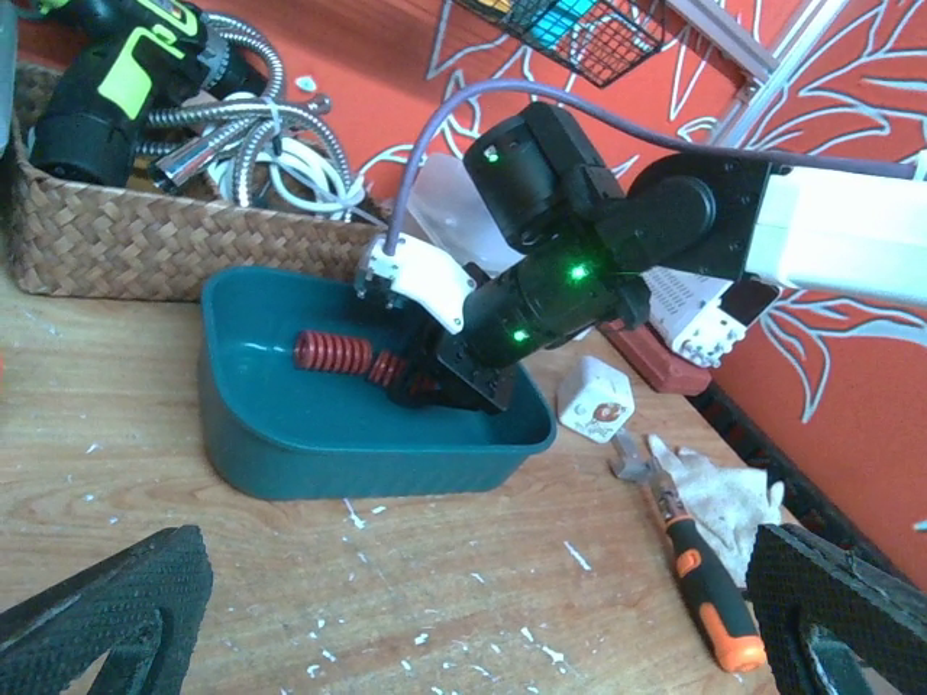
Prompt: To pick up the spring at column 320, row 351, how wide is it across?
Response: 1.1 in

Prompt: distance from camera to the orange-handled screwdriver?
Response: 16.2 in

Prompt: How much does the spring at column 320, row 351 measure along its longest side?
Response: 2.2 in

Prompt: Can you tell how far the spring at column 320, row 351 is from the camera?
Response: 16.3 in

